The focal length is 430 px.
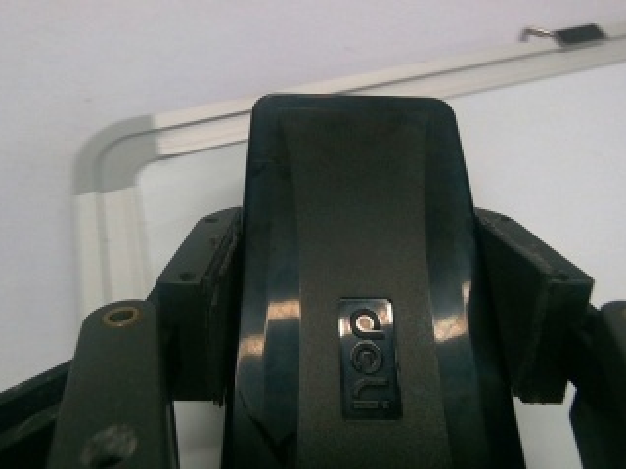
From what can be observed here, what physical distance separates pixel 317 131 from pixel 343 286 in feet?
0.125

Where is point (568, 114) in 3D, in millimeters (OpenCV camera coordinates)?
(84, -40, 141)

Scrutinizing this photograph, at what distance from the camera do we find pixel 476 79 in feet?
0.472

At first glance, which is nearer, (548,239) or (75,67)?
(548,239)

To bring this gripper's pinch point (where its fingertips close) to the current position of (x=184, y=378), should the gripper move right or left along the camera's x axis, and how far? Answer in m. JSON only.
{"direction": "left", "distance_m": 0.030}

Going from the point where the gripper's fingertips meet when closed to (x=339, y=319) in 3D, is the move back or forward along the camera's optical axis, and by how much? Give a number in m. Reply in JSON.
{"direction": "back", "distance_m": 0.034}

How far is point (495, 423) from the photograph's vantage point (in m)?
0.072

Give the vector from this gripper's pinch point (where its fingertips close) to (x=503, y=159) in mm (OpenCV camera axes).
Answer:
(51, -26, 22)

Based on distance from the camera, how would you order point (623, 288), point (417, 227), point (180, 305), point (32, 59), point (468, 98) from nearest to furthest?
point (180, 305) < point (417, 227) < point (623, 288) < point (468, 98) < point (32, 59)

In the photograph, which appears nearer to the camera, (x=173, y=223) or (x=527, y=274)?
(x=527, y=274)

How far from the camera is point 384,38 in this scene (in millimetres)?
172

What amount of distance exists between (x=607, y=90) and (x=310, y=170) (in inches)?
4.69

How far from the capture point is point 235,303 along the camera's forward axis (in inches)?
3.27

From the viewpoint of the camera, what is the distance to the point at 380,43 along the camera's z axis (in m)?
0.170

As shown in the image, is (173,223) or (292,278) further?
(173,223)

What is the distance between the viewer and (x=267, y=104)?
102mm

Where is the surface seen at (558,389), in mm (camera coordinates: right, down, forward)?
(42, 27, 74)

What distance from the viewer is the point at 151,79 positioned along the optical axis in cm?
15.8

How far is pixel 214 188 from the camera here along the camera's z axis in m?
0.125

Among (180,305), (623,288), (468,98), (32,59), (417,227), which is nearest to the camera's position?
(180,305)

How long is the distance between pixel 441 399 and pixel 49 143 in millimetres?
144

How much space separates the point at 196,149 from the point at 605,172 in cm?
12.6

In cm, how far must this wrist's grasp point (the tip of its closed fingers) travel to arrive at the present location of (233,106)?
6.0

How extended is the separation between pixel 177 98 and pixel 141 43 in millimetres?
35

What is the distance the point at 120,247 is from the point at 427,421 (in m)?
0.087

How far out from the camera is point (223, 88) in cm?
15.7

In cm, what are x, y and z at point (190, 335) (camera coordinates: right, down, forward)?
(-2.0, 1.6, 6.9)
